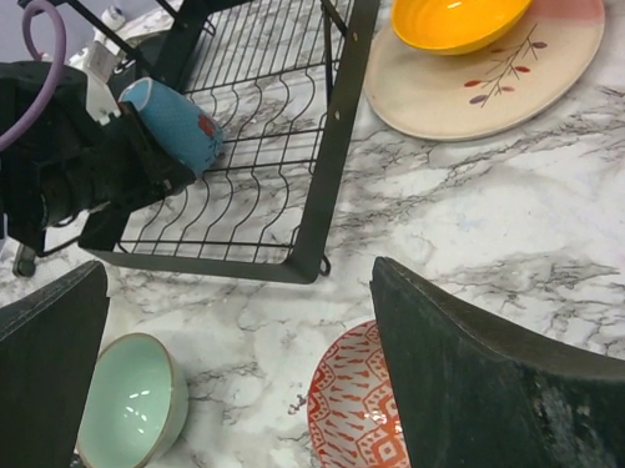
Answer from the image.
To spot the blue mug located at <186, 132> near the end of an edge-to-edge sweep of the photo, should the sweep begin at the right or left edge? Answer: right
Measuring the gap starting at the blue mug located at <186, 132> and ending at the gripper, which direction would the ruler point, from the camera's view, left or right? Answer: right
